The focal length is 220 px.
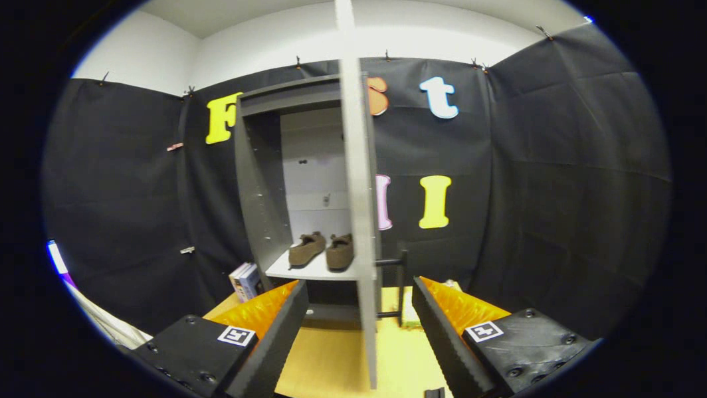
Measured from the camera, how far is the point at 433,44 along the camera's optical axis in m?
0.831

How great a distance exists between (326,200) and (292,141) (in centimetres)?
28.9

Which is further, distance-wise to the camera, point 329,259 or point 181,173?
point 181,173

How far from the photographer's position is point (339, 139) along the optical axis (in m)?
0.767

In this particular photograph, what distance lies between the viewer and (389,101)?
89.8cm

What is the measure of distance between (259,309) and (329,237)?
29.47 inches

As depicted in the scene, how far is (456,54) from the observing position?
2.724ft

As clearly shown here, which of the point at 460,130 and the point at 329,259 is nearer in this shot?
the point at 329,259

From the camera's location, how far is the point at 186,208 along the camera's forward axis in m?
0.951

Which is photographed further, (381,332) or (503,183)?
(503,183)

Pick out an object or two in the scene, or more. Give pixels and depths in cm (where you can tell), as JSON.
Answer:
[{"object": "cabinet door", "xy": [357, 198]}, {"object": "shoe cabinet", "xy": [261, 185], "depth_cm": 64.2}, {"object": "dark bar handle", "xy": [400, 280]}]

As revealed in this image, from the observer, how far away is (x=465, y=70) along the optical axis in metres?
0.836

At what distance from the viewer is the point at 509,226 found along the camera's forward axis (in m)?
0.827

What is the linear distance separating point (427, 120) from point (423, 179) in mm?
315

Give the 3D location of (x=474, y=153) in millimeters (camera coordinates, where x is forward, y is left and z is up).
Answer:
(914, -580, 247)

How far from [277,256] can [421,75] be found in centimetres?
110.4

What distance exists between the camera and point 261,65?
35.45 inches

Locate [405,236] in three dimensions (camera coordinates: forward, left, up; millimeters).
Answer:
(1019, -251, -211)
